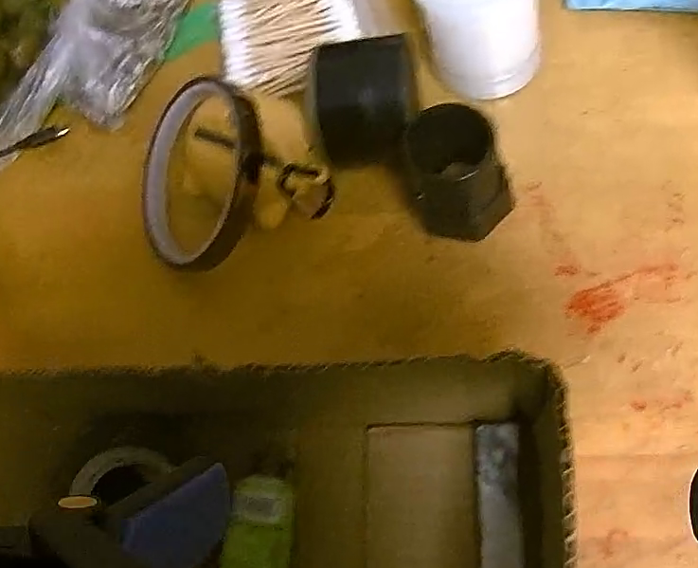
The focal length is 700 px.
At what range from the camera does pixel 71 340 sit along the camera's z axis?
0.345 m

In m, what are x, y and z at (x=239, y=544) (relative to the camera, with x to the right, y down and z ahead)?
(-0.044, 0.097, 0.255)

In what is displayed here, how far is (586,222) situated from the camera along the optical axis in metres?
0.301

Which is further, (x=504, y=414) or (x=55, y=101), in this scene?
(x=55, y=101)

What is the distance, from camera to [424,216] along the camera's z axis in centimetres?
30.7

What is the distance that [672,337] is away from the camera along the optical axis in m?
0.271

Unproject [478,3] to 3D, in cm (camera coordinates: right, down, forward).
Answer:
(5.3, -12.2, 28.9)

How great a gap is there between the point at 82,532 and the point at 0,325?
1.057 ft

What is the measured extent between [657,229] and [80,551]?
27.7 cm

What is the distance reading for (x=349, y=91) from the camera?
29.3cm

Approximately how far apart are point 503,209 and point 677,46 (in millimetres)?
137

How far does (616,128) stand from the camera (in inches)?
12.47

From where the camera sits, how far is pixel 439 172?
298 mm

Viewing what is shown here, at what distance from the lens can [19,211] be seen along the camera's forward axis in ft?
1.290

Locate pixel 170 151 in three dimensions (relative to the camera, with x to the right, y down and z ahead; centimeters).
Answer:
(-9.3, -6.7, 35.5)

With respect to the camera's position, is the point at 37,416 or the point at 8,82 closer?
the point at 37,416

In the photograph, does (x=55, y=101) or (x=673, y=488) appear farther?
(x=55, y=101)

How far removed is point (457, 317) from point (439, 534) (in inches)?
3.59

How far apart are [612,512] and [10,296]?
1.060ft

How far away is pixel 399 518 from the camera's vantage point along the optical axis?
0.867ft

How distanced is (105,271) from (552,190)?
0.225 metres
